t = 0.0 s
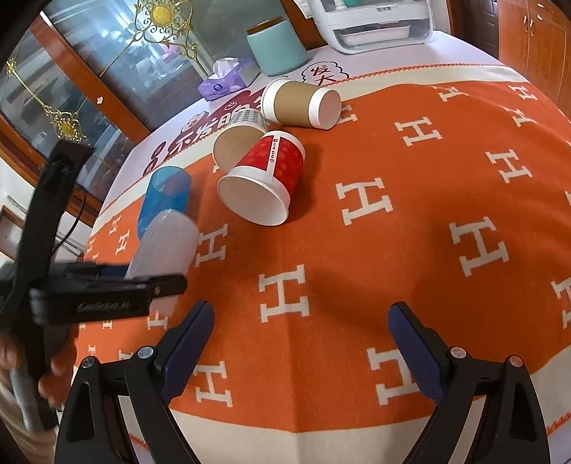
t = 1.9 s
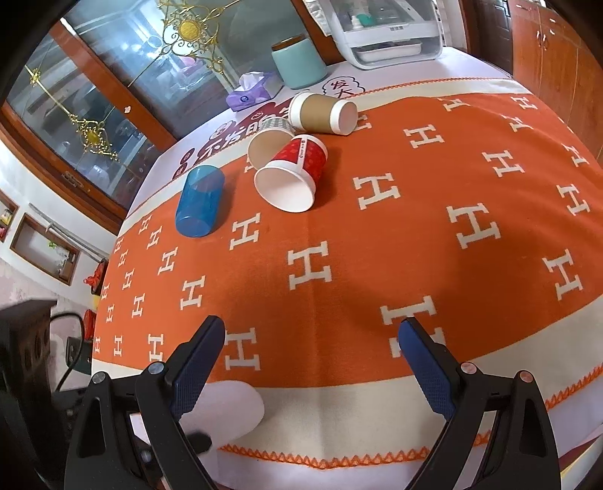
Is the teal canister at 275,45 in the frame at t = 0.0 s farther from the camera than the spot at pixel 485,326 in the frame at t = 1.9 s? yes
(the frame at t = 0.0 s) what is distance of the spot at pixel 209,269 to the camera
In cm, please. 25 cm
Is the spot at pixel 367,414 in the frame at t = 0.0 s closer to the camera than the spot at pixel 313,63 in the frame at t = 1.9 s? yes
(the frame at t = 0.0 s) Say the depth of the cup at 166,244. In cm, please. 19 cm
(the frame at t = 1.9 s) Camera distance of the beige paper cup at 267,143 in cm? 29 cm
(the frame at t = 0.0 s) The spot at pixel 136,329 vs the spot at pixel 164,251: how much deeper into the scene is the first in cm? 7 cm
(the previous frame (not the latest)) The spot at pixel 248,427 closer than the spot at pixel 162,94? yes
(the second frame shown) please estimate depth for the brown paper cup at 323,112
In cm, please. 28 cm
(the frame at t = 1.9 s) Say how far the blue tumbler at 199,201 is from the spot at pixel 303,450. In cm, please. 34 cm
